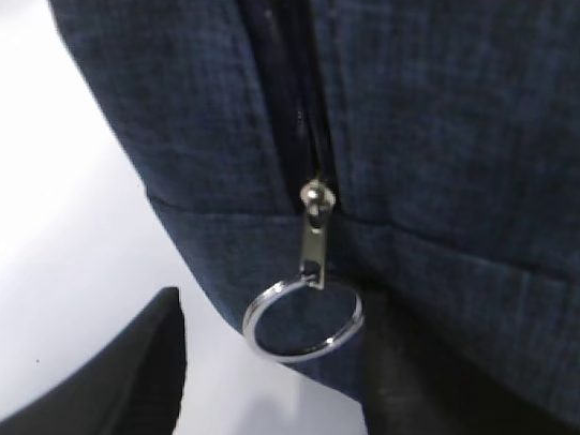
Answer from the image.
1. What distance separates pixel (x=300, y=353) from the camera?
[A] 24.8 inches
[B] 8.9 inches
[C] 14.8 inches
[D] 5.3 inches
D
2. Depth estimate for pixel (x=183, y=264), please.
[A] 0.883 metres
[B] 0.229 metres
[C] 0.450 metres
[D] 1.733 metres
B
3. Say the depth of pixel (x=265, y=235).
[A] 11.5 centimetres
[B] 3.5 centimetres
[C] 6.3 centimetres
A
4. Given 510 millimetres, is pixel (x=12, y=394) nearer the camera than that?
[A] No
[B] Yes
B
